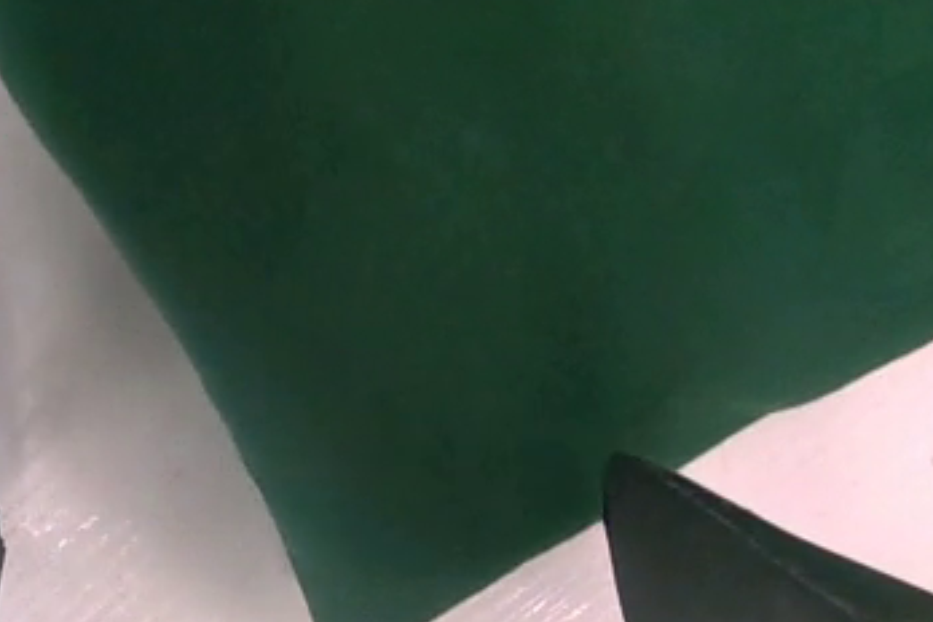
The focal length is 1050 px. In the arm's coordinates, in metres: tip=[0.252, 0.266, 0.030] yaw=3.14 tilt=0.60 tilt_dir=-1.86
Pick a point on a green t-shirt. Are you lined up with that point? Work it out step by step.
Green t-shirt: at (550, 87)
Going straight down, the gripper lands at: (294, 462)
Error right in the picture ≈ 0.038 m
Error up in the picture ≈ 0.054 m
Picture right, in the arm's axes = (cos(yaw), sin(yaw)) = (cos(3.14), sin(3.14)) = (-1.000, 0.002)
Picture up, in the arm's axes = (-sin(yaw), cos(yaw)) = (-0.002, -1.000)
Move = error right × picture right + error up × picture up = 0.038 × (-1.000, 0.002) + 0.054 × (-0.002, -1.000) = (-0.038, -0.054) m
Goal = tip + move = (0.252, 0.266) + (-0.038, -0.054) = (0.214, 0.212) m
Distance to move = √((-0.038)² + (-0.054)²) = 0.066 m
Lined up (within 0.02 m)? 0.066 ≥ 0.02, so no
